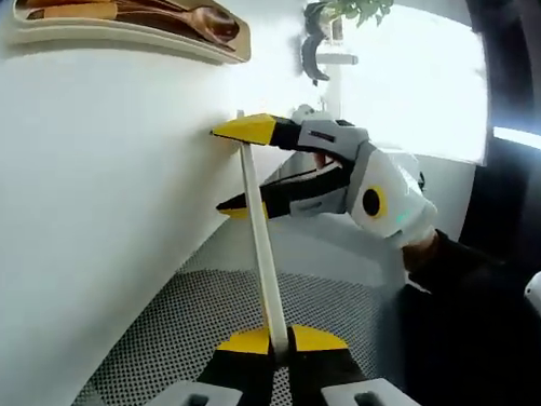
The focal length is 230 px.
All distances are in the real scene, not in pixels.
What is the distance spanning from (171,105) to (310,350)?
0.580 feet

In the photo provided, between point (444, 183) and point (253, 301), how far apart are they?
259.1cm

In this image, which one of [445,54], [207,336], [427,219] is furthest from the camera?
[445,54]

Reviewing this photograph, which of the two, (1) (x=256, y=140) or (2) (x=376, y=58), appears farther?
(2) (x=376, y=58)

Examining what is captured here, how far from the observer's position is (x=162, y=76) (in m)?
0.134

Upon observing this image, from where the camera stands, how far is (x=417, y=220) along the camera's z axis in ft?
0.575

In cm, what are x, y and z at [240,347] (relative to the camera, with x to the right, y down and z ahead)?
(-1.3, 5.7, 7.8)

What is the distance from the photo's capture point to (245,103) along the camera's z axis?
0.278 m

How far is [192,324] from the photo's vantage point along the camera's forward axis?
0.158 m

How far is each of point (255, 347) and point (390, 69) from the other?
2689 mm

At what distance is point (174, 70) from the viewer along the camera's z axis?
14.4 cm

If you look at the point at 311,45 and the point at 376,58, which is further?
the point at 376,58

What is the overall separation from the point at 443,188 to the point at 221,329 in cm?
263.4

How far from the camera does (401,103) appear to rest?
1977mm

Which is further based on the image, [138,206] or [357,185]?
[357,185]

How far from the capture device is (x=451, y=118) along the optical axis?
178.5 cm

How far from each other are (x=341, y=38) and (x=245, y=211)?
6.523 ft

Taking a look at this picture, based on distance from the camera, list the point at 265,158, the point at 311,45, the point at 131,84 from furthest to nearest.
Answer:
1. the point at 311,45
2. the point at 265,158
3. the point at 131,84

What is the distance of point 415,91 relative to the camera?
1.874 m

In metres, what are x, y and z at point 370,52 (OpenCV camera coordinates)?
(1.034, -1.679, 1.917)

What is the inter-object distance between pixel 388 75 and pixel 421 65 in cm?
43.9

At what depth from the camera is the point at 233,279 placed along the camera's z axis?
0.705 feet

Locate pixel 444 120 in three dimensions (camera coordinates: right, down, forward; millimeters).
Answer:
(1849, -959, 1833)
